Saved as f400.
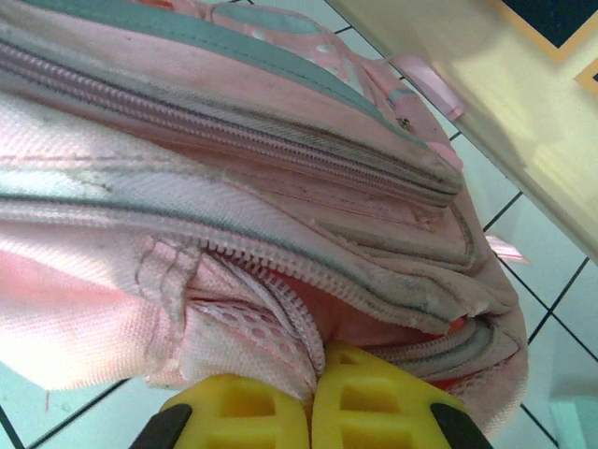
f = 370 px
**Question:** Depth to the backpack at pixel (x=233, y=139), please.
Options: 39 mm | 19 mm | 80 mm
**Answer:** 80 mm

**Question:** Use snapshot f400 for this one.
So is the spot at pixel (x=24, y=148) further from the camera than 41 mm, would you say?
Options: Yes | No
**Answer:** Yes

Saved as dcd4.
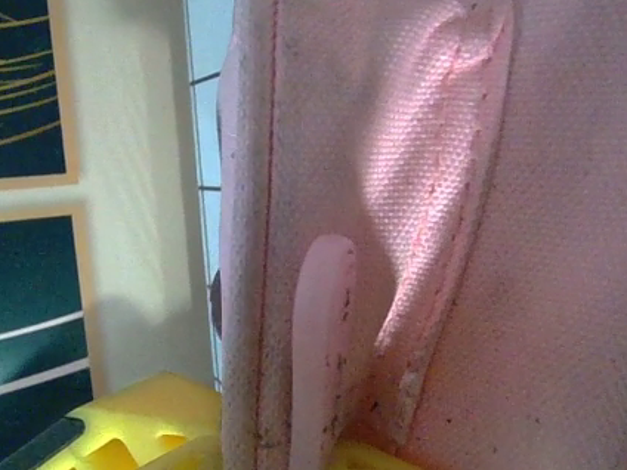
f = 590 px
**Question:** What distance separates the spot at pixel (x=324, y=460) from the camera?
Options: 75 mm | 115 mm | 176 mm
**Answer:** 75 mm

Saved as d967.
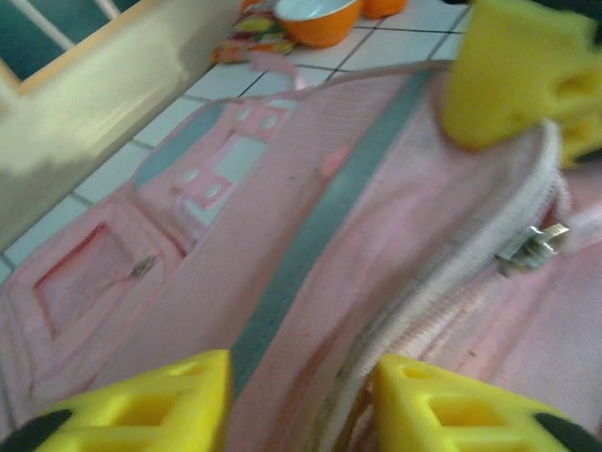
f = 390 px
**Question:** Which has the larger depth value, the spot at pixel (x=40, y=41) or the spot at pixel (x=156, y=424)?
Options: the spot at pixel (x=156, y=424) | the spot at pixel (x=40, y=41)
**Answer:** the spot at pixel (x=40, y=41)

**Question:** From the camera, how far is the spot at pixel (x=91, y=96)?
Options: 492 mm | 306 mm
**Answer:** 492 mm

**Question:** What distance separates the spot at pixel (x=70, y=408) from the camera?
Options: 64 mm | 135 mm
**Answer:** 64 mm

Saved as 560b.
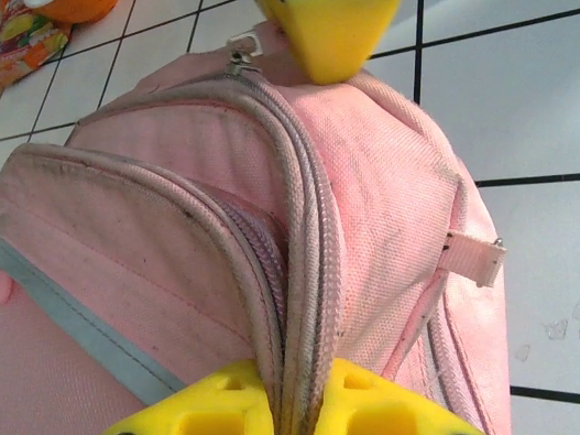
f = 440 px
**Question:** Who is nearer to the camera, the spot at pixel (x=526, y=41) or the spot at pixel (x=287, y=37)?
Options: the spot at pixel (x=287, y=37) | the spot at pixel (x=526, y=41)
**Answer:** the spot at pixel (x=287, y=37)

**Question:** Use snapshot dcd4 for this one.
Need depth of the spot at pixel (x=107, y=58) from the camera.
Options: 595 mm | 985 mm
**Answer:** 595 mm

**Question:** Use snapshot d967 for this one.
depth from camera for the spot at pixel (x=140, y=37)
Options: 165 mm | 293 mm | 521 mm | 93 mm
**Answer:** 521 mm

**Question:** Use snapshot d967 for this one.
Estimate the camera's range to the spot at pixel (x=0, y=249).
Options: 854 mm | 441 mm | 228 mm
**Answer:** 441 mm

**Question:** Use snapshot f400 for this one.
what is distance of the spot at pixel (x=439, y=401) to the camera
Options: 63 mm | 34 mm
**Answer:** 63 mm

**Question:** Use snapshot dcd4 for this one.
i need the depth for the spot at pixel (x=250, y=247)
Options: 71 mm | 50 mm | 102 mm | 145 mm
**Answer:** 71 mm

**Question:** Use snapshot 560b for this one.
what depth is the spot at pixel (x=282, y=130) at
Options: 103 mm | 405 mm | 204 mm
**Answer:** 103 mm

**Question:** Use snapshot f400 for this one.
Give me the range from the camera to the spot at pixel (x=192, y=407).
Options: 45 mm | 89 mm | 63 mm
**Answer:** 63 mm

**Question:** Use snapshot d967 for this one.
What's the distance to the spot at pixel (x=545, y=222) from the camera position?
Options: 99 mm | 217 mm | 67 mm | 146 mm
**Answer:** 99 mm

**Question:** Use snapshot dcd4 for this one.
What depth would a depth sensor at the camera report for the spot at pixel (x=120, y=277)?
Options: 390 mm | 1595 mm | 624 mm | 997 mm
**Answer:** 624 mm

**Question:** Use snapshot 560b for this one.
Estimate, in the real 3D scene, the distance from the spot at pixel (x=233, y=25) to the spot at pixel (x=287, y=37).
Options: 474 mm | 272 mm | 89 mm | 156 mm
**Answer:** 272 mm

